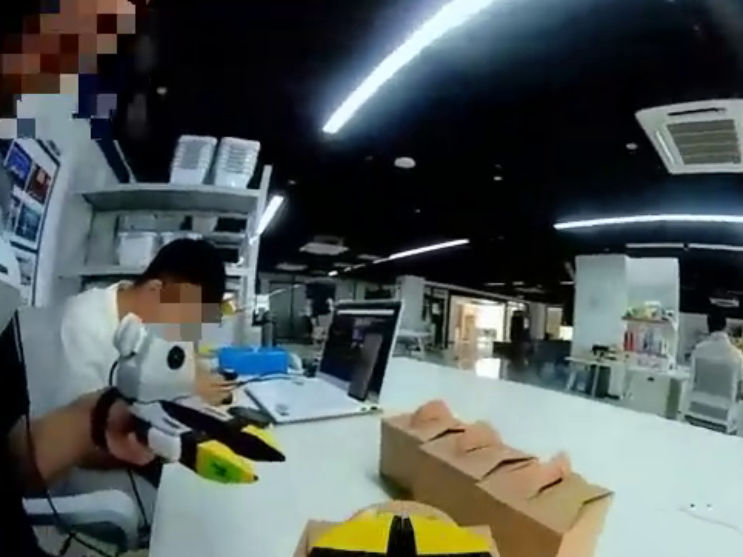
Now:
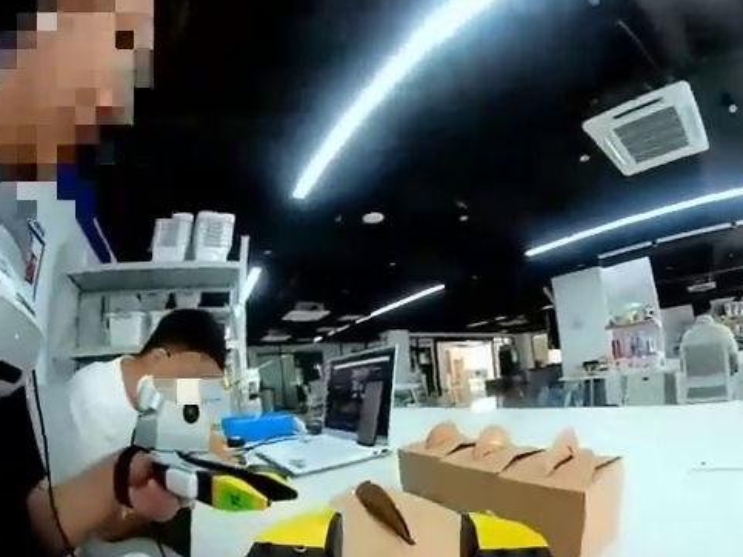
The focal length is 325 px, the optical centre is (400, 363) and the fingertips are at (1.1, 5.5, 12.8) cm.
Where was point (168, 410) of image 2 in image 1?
[153, 356]
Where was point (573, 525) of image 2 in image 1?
out of view
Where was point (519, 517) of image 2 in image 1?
[480, 523]
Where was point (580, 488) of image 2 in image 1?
[560, 529]
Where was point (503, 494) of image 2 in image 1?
[478, 503]
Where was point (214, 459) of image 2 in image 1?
[199, 405]
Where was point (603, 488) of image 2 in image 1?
[585, 526]
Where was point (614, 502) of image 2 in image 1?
[594, 534]
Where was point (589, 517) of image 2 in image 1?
out of view
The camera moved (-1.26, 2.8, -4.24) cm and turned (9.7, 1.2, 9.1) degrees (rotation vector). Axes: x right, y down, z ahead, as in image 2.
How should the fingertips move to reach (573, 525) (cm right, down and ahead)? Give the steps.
In image 1: out of view, so can't triangulate
Estimated depth ≈ 20.8 cm
Right of the camera ≈ 13.6 cm
Down from the camera ≈ 12.9 cm
Offset = (right, down, depth) − fingertips = (13.6, 12.9, 20.8) − (1.1, 5.5, 12.8) = (12.5, 7.4, 8.0) cm
Is that point where the fingertips would close? no
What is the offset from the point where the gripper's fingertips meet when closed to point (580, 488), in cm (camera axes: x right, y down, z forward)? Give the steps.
In image 1: (560, 529)
Lens distortion: large, but it has little effect on this depth
Without the rotation = (560, 529) rotated by (-9.7, -1.2, -9.1) degrees = (598, 572)
Parallax in y = 572 − 488 = 84 px
Pixels from centre = 572 − 363 = 209 px
Depth = (focal length × move down − pixels from centre × move ahead) ÷ parallax = (325 × 2.8 − 209 × (-4.24)) ÷ 84 = (910 − (-886.16)) ÷ 84 = 1796.16 ÷ 84 = 21.4 cm
Right of the camera ≈ 14.2 cm
Down from the camera ≈ 9.9 cm
Offset = (right, down, depth) − fingertips = (14.2, 9.9, 21.4) − (1.1, 5.5, 12.8) = (13.1, 4.4, 8.6) cm
Is that point where the fingertips would close? no
